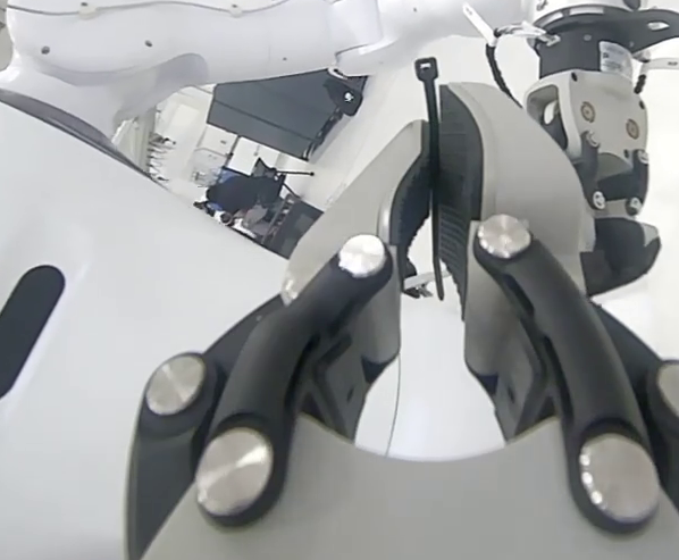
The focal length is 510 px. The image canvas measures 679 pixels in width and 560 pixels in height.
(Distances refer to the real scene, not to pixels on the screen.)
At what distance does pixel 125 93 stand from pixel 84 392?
0.24m

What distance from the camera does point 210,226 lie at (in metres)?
0.42

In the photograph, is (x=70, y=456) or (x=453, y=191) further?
(x=70, y=456)

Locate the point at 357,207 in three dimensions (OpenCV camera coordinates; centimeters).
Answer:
(0.4, -1.5, 10.1)

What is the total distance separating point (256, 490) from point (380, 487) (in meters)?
0.01

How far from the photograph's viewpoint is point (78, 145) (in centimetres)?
37.4

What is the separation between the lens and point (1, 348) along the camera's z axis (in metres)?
0.33

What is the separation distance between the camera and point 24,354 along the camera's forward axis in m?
0.34

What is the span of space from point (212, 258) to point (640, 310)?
0.40 m

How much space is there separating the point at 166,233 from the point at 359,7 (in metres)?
0.26

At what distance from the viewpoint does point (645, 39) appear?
0.809ft

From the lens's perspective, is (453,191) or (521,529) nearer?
(521,529)

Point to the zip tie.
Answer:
(436,191)

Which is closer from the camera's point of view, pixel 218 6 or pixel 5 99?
pixel 5 99

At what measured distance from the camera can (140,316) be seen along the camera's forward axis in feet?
1.23

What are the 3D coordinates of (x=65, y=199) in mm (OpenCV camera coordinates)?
(-168, -57, 351)

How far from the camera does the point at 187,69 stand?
457 mm

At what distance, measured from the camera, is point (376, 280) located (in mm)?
87
